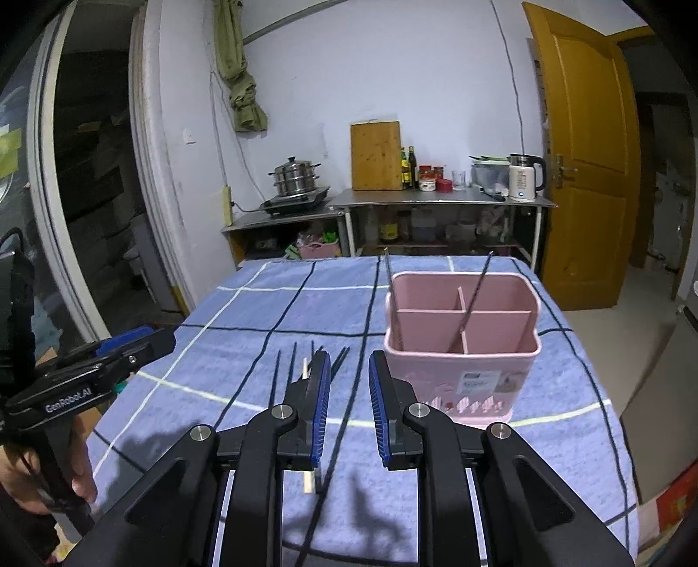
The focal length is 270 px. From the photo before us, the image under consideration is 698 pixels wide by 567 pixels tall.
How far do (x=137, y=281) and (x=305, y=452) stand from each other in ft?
11.811

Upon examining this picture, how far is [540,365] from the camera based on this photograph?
291 mm

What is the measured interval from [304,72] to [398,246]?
1337mm

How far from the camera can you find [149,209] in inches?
43.57

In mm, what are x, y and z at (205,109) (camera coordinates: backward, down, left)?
(-1128, -1072, 823)

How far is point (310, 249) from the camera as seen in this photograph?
1.408 meters

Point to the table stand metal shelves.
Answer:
[437, 205]

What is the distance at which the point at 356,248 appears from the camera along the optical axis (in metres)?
1.489

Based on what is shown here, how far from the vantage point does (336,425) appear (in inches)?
11.06

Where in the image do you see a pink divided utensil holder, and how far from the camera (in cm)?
[462, 353], 22.6 cm

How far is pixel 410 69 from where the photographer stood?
3.851ft

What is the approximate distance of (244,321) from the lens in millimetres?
498

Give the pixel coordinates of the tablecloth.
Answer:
(567, 436)

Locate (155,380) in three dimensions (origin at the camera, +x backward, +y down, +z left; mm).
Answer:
(-364, 151, 333)

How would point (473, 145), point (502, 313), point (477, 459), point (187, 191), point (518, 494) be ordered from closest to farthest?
point (518, 494) → point (477, 459) → point (502, 313) → point (187, 191) → point (473, 145)

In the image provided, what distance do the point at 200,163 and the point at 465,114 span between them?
1573mm

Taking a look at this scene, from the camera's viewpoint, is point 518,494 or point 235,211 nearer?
point 518,494

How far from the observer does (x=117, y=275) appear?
255.0 centimetres

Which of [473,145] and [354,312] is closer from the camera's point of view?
[354,312]

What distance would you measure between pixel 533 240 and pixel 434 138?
2.747ft

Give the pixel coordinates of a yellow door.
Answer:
(585,152)
